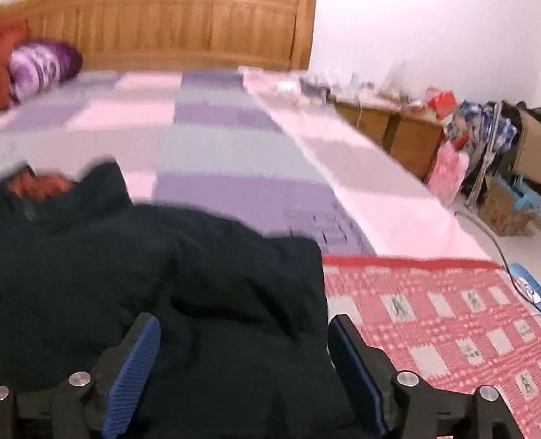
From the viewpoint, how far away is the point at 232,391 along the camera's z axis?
171mm

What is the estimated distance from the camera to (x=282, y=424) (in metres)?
0.155

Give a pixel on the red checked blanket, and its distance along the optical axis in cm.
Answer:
(477, 330), 29.0 cm

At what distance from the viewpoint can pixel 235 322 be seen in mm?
215

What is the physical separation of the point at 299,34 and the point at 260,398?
173.8cm

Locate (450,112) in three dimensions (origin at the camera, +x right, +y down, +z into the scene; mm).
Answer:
(1268, -758, 1753)

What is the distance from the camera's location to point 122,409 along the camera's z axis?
6.3 centimetres

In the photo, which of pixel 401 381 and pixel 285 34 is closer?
pixel 401 381

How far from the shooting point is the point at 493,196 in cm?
169.8

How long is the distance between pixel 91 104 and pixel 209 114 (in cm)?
43.6

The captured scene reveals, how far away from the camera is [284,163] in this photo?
0.588m

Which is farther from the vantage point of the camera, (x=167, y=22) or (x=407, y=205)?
(x=167, y=22)

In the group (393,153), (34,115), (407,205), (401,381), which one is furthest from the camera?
(393,153)

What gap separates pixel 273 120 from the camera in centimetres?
87.9

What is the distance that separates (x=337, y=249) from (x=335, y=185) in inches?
8.07

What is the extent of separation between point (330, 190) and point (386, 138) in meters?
1.313

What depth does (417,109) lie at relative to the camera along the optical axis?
5.371 feet

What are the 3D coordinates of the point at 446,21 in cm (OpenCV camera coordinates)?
(127.4, -141.9, 153.1)
